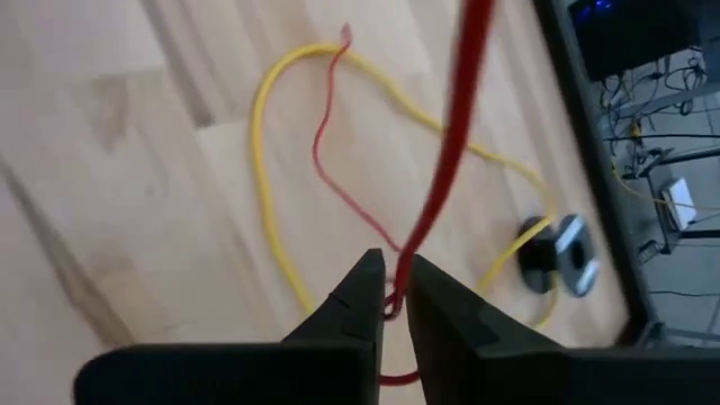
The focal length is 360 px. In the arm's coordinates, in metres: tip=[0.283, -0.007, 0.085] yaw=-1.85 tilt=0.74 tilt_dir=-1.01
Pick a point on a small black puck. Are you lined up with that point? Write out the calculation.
Small black puck: at (552, 258)
Going straight down, the gripper lands at: (287, 265)
Gap right in the picture ~ 0.208 m
Gap up in the picture ~ 0.007 m
Picture right, in the arm's axes = (cos(yaw), sin(yaw)) = (cos(-1.85), sin(-1.85)) = (-0.276, -0.961)
Picture up, in the arm's axes = (-sin(yaw), cos(yaw)) = (0.961, -0.276)
Move = gap right * picture right + gap up * picture up = 0.208 * (-0.276, -0.961) + 0.007 * (0.961, -0.276) = (-0.051, -0.202) m
Goal = tip + move = (0.283, -0.007) + (-0.051, -0.202) = (0.232, -0.209) m
Distance to move = sqrt((-0.051)**2 + (-0.202)**2) = 0.208 m
Lined up (within 0.02 m)? 0.208 >= 0.02, so no
